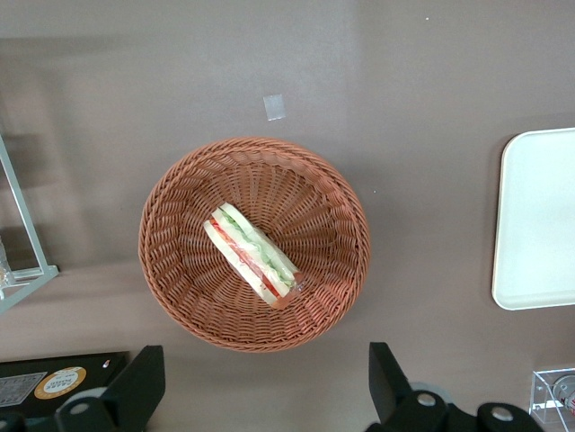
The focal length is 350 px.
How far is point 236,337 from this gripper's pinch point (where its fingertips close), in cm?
35.1

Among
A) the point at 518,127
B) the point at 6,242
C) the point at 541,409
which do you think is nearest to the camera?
the point at 518,127

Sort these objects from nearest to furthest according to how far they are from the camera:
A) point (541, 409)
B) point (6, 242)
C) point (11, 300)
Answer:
1. point (11, 300)
2. point (6, 242)
3. point (541, 409)

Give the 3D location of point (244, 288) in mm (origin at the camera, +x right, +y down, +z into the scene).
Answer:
(-66, 98, 508)

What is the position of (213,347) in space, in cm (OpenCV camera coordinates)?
(-12.2, 20.1, 55.2)

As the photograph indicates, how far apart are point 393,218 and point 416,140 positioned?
111 millimetres

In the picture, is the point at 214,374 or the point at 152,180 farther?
the point at 214,374

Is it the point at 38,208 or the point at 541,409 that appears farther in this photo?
the point at 541,409

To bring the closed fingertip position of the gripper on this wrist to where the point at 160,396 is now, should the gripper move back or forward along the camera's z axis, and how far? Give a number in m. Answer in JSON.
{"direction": "back", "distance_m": 0.024}

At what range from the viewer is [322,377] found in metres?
0.571

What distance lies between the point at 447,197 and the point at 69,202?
0.533m

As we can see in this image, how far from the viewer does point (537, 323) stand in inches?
21.62

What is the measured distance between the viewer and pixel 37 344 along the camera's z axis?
0.546m

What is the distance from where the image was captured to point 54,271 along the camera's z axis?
0.503m

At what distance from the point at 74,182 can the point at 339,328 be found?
1.449 feet

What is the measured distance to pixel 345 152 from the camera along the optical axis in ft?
1.553

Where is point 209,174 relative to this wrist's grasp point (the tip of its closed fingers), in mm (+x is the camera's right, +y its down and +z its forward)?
(-93, -114, 293)

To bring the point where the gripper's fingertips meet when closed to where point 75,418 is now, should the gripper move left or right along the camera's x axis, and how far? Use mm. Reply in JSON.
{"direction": "left", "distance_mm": 47}

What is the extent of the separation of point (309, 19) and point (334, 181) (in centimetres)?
20.4

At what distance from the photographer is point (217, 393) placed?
576 millimetres

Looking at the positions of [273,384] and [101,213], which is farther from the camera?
[273,384]

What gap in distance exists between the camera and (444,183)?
0.486m

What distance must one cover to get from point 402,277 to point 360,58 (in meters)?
0.314

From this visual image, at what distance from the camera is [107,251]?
0.507m

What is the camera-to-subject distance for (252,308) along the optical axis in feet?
1.694

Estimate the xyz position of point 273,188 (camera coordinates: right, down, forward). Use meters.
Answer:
(-0.022, -0.044, 0.471)

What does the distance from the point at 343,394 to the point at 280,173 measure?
0.386 metres
